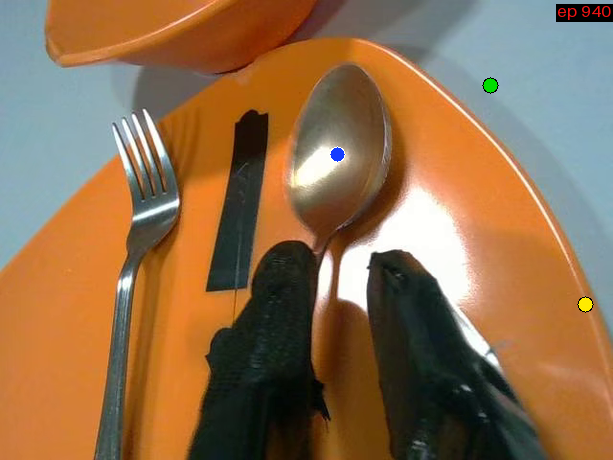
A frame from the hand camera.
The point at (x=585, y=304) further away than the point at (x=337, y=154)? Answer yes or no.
no
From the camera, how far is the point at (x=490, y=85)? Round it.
around 5 inches
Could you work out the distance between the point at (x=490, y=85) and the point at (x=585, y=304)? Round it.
around 3 inches
